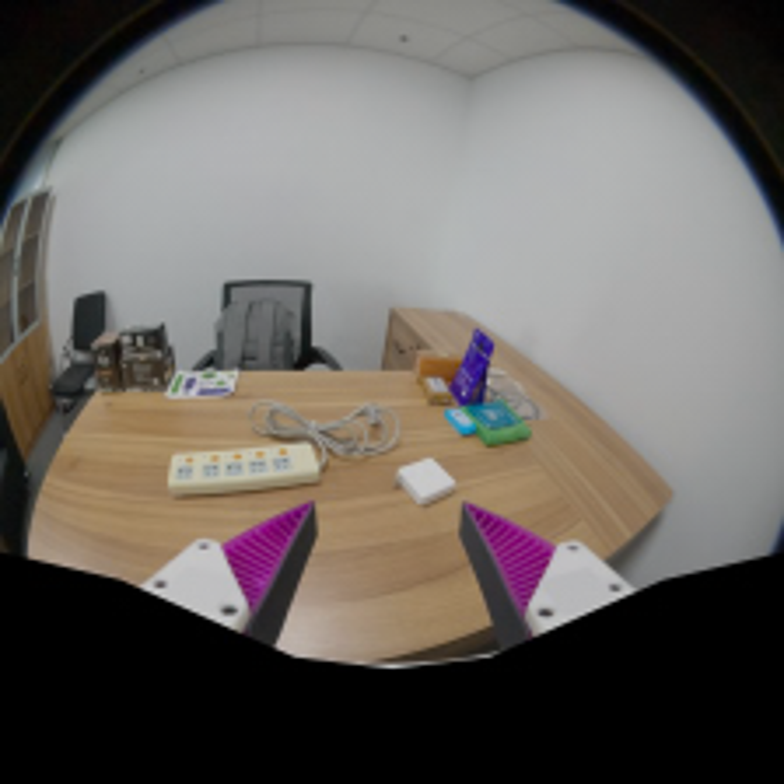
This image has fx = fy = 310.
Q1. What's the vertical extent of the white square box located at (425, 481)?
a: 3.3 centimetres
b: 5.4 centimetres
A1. a

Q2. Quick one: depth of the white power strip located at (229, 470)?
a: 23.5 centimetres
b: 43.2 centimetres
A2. b

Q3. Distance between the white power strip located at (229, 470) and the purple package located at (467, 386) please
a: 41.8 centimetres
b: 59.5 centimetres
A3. b

